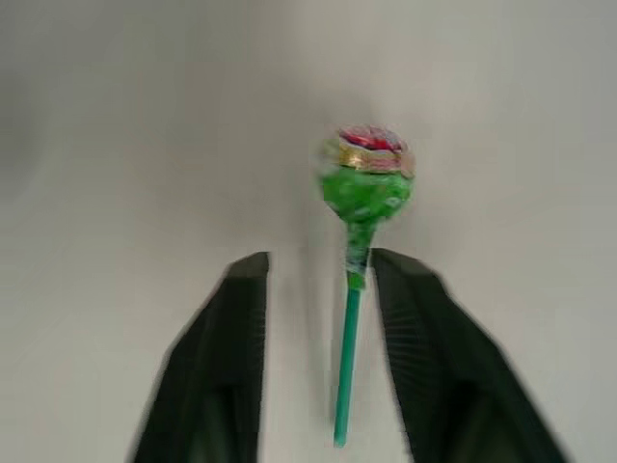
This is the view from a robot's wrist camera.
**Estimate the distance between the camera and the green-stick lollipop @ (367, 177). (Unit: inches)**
3.6

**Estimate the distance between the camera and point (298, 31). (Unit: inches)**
4.5

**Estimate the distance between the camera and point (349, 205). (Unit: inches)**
3.8

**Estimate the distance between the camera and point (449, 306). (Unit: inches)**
2.8

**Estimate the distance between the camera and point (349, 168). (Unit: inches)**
3.7

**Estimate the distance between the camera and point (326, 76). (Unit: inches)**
4.5

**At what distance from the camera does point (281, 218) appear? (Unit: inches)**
4.5

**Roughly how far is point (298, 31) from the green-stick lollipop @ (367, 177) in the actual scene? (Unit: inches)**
2.1

